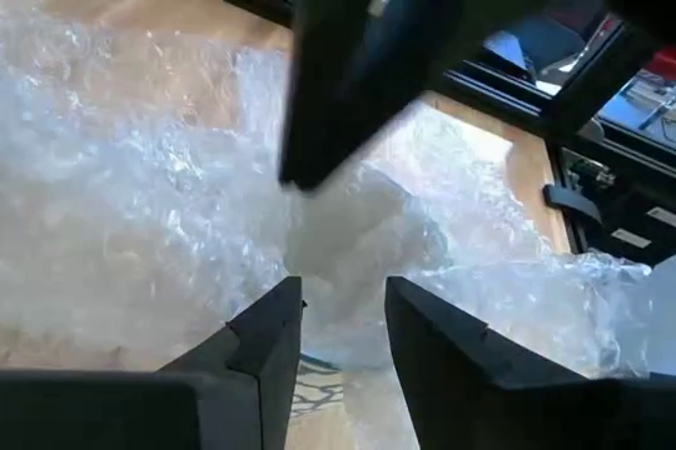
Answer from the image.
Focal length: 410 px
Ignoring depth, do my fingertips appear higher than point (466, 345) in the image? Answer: yes
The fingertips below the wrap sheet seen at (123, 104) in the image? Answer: yes
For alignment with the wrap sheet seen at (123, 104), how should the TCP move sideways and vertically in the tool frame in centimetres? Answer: 13.5cm to the left and 4.2cm up
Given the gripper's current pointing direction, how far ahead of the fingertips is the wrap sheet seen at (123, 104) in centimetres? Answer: 19.0cm
